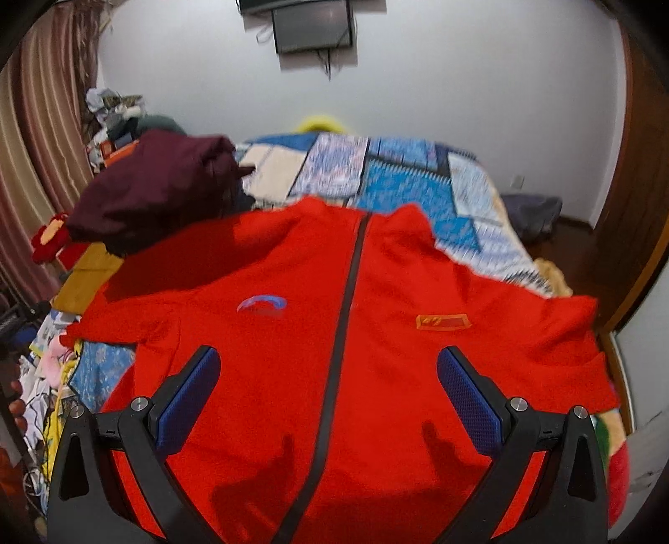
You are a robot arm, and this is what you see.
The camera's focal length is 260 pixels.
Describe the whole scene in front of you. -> A red jacket with a dark zip line down its front is laid out over a bed with a patchwork cover, and your open gripper is in front of it. A dark maroon garment and other clothes are piled on the left near a striped curtain. Behind the bed is a pale wall with a dark box-like device mounted high up, and there is a brown wooden door frame on the right.
Which is more close to camera, the patchwork quilt located at (397, 176) or the large red jacket located at (292, 334)? -> large red jacket
What is the distance between the camera and the spot at (402, 386), in cm? -> 21.1
Work out which of the spot at (399, 375) and the folded maroon garment located at (154, 188) is closer to the camera. -> spot at (399, 375)
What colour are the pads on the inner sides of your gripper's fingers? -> Dark blue
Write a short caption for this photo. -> A robot gripper's two open jaws face a garment spread out on a bed in a cluttered bedroom.
